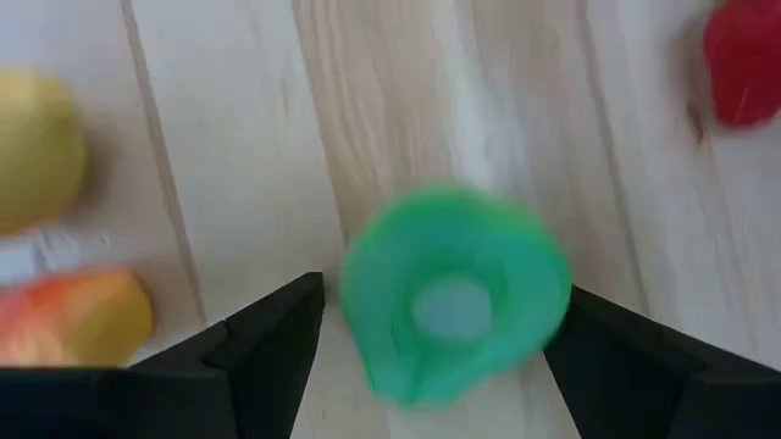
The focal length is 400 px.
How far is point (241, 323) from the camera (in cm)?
7.3
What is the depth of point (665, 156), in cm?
10.9
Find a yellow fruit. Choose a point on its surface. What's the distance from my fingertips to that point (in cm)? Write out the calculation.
Where the fingertips would meet: at (429, 287), depth ≈ 10.9 cm
Yellow fruit: at (42, 134), depth ≈ 8.6 cm
Forward = object depth - fingertip depth = 8.6 - 10.9 = -2.3 cm
Right of the fingertips ≈ -8.7 cm
Down from the fingertips ≈ -3.7 cm
Straight-line distance = sqrt(forward^2 + right^2 + down^2) = sqrt((-2.3)^2 + (-8.7)^2 + (-3.7)^2) = 9.7 cm
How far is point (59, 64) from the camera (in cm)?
11.1
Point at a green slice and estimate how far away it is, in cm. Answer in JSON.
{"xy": [457, 285], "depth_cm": 8.3}
